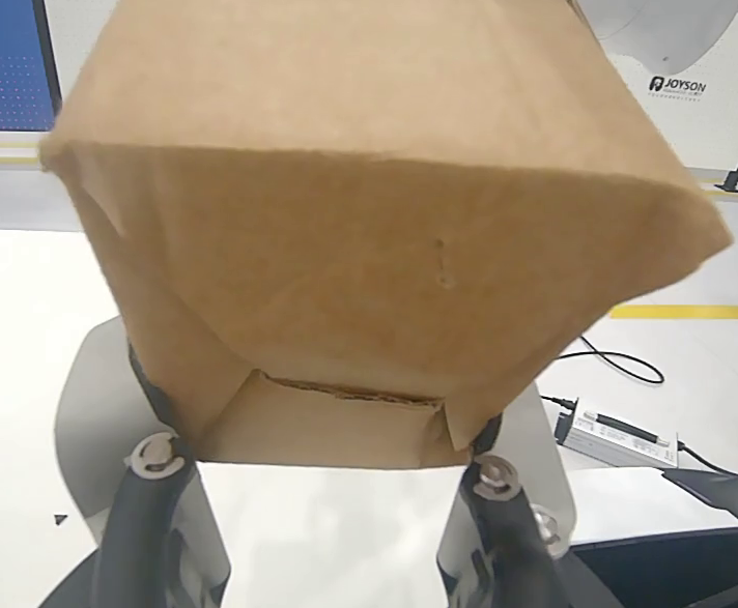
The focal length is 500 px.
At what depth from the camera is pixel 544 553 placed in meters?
0.078

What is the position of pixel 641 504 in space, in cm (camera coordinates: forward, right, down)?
(66.8, 37.2, 27.3)

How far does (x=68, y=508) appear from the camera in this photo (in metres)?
0.276

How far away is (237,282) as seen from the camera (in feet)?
0.210

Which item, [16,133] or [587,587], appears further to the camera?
[16,133]

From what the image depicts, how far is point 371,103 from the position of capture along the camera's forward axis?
0.196ft

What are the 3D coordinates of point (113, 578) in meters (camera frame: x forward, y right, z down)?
(0.065, -0.037, 0.040)

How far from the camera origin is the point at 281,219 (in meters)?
0.057

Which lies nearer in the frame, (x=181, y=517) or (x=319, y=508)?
(x=181, y=517)

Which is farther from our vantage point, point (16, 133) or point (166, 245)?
point (16, 133)

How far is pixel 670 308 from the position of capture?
197.3 centimetres

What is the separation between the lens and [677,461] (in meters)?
1.196

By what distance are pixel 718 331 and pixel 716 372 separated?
29.5cm

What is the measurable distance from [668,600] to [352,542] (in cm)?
54.6

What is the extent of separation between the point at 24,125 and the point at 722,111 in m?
4.218

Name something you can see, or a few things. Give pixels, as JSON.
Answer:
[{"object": "carton", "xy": [363, 192]}]

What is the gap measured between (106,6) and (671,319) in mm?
2953

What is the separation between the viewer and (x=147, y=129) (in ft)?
0.170
